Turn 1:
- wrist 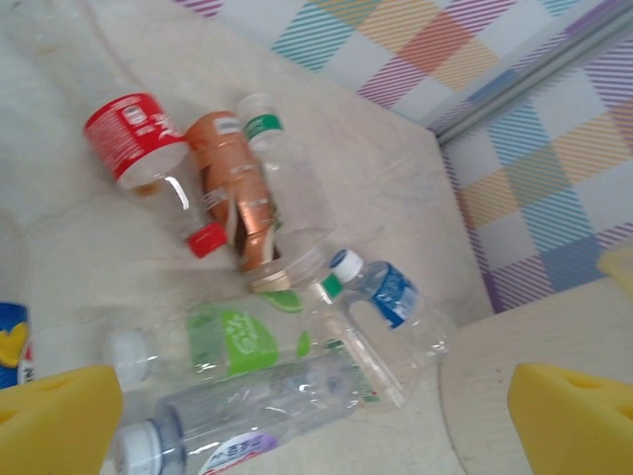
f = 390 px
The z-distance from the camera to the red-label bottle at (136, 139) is 274 mm.
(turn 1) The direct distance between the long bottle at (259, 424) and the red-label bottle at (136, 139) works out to 213 mm.
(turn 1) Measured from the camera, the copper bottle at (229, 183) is 321 mm away.
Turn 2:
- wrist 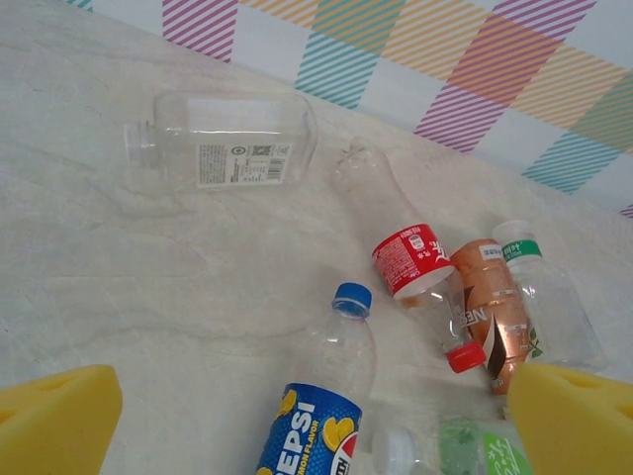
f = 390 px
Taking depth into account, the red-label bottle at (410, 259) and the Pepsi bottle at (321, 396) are 144 mm apart.
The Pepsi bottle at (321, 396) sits 250 mm from the camera.
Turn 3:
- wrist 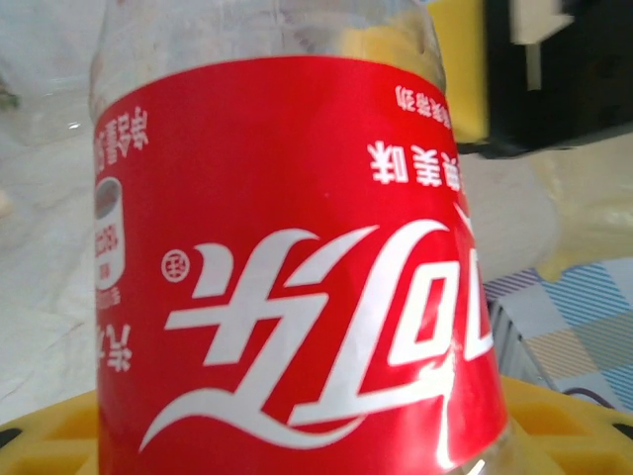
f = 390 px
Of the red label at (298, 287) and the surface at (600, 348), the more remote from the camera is the surface at (600, 348).
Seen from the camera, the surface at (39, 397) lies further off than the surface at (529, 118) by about 60 mm.
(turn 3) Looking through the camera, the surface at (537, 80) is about 148 mm away.
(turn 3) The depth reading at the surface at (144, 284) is 54 mm.
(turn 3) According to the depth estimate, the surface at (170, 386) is 50 mm from the camera.
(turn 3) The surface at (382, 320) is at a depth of 52 mm.
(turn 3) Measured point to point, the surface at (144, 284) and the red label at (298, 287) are 22 mm apart.
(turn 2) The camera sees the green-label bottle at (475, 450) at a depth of 260 mm.
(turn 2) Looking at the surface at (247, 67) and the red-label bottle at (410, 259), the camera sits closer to the red-label bottle at (410, 259).
